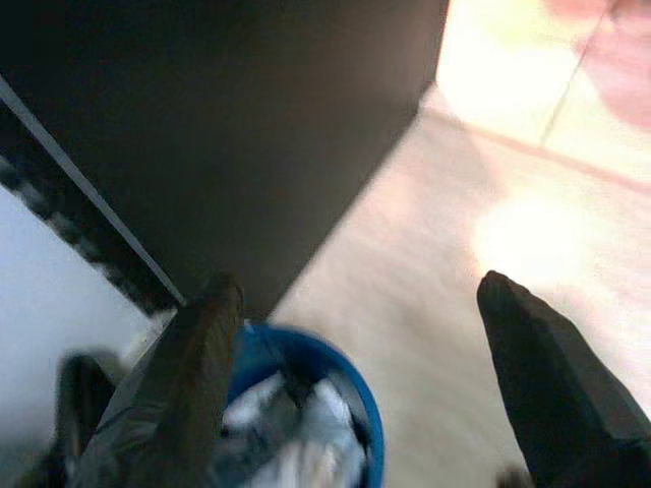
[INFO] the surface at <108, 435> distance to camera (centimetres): 6.1
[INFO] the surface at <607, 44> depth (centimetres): 122.9
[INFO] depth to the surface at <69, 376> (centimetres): 58.3
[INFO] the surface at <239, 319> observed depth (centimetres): 10.6
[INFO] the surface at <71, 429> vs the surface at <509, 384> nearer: surface at <509, 384>
